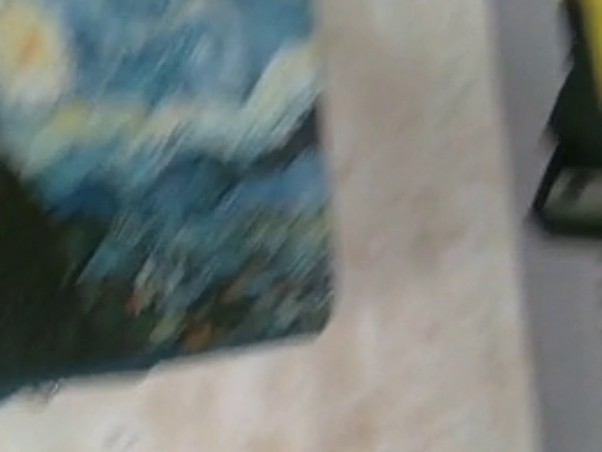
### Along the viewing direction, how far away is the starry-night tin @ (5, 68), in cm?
Roughly 15.6 centimetres from the viewpoint.

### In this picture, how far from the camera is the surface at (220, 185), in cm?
About 20.9 centimetres from the camera.

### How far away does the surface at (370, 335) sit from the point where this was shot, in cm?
44.3 centimetres or so.

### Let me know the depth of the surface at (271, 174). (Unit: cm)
About 23.0 centimetres.

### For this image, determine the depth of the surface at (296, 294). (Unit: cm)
About 23.4 centimetres from the camera.

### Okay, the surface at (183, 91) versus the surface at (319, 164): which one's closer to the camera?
The nearer one is the surface at (183, 91).

